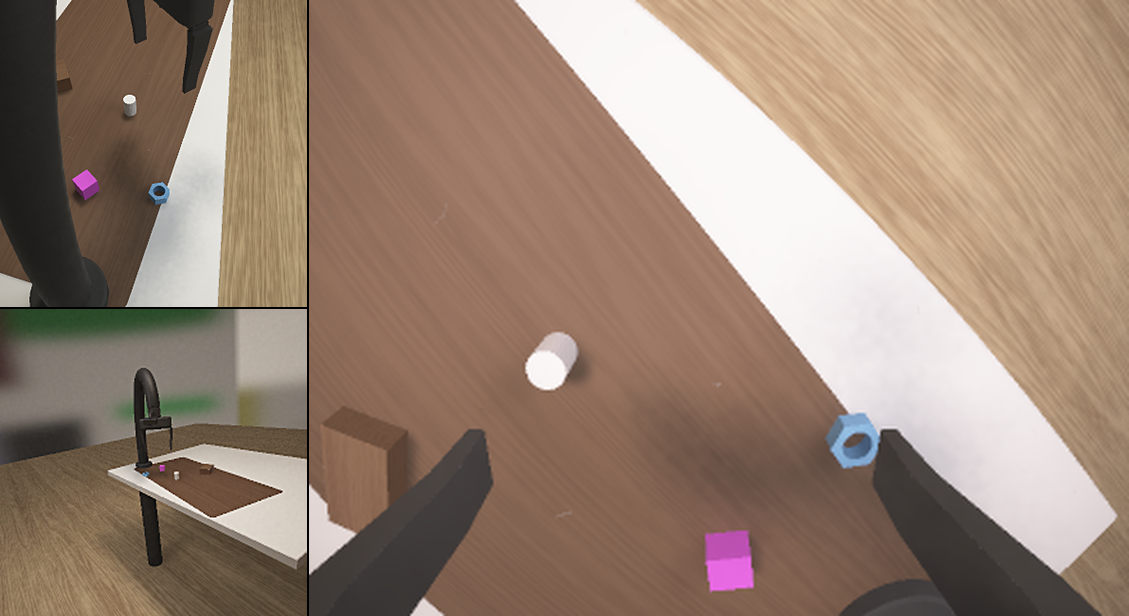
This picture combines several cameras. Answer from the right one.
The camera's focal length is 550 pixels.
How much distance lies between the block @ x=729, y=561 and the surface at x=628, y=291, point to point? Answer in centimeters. Approx. 16 centimeters.
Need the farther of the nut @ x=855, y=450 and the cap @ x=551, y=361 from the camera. The nut.
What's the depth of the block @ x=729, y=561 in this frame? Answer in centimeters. Approx. 29 centimeters.
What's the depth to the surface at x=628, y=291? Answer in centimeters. Approx. 27 centimeters.
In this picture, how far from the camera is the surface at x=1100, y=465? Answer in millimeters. Approx. 1076 millimeters.
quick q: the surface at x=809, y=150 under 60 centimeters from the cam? No.
